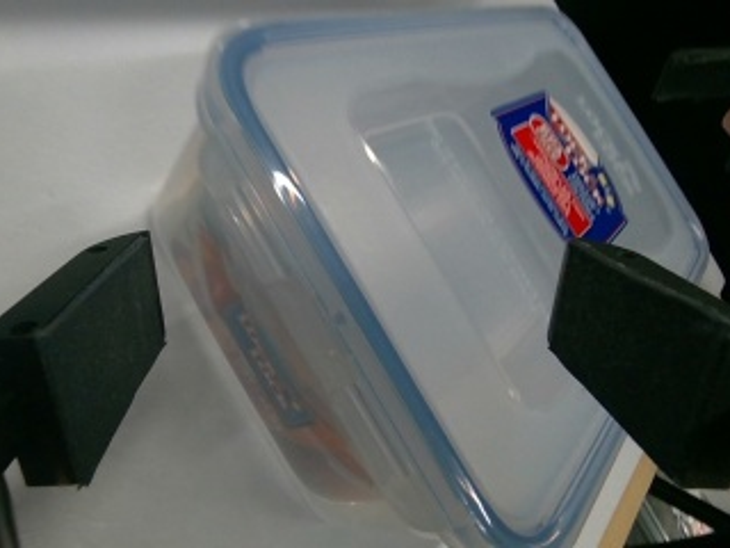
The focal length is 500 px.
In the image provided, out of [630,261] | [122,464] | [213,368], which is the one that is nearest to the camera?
[630,261]

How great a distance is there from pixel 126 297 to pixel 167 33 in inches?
5.16

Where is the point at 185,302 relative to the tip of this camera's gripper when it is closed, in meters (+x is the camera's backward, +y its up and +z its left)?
(-0.034, -0.013, 0.048)

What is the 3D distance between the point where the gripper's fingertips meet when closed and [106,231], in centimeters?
7.5

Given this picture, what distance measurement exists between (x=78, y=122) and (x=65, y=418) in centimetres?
10.9

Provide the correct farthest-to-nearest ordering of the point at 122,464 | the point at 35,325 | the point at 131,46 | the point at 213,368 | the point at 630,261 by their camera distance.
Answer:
the point at 131,46
the point at 213,368
the point at 122,464
the point at 630,261
the point at 35,325

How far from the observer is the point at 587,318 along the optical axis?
94 mm

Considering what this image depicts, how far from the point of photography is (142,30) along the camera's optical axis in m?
0.168

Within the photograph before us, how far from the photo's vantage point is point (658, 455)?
0.081m

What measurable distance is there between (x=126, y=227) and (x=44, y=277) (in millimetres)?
27

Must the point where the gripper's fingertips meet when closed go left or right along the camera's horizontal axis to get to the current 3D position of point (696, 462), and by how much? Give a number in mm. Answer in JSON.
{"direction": "right", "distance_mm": 53}

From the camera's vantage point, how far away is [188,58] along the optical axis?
0.579 ft

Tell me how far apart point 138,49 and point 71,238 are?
0.077 m

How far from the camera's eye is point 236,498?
0.428 ft

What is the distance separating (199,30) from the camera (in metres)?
0.184

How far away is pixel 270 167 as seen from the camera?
0.096 metres

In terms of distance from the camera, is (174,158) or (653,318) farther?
(174,158)

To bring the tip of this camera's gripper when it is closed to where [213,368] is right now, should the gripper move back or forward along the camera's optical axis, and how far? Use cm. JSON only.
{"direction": "forward", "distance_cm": 3.2}

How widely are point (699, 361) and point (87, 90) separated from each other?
6.58 inches

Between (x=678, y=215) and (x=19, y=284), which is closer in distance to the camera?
(x=19, y=284)

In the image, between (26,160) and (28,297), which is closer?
(28,297)

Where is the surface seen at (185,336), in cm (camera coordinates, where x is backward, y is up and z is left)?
(-13.8, -1.8, 5.2)

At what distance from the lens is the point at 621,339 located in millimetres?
87

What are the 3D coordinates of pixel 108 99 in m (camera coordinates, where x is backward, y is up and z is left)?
(-0.150, 0.055, 0.081)

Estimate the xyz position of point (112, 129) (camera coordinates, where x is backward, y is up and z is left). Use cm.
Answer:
(-14.7, 4.5, 7.8)

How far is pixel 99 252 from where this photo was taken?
8.7 cm

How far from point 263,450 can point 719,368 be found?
4.34 inches
